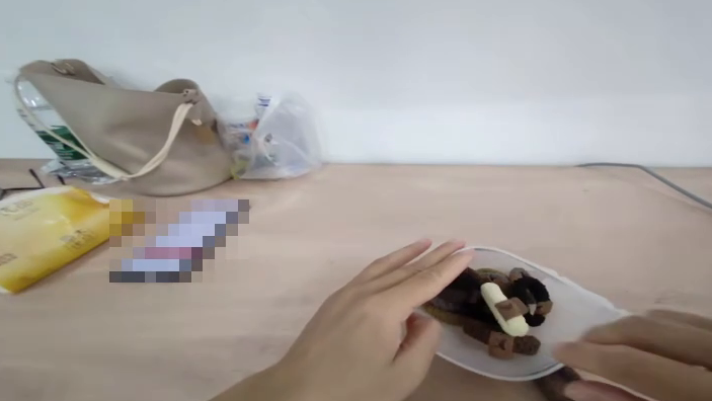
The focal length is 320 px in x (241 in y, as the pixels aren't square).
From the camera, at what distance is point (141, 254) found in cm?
41.9

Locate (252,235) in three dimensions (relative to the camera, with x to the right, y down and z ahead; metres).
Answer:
(-0.126, 0.059, 0.432)

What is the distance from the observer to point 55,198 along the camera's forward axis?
17.42 inches

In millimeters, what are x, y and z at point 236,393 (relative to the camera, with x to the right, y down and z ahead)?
(-53, 118, 161)

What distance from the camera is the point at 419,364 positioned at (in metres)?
0.15

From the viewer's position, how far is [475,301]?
9.60 inches

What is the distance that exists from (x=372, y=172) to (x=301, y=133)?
141mm

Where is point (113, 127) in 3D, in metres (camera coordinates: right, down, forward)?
(-0.285, -0.118, 0.441)

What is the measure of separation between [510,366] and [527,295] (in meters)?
0.08

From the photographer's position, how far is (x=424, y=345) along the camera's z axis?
0.16m

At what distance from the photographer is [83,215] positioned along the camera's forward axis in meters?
0.44

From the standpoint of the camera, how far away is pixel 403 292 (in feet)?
0.53

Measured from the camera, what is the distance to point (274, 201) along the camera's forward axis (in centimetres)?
49.3

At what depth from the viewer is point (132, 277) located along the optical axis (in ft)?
1.35

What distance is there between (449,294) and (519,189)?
11.63 inches
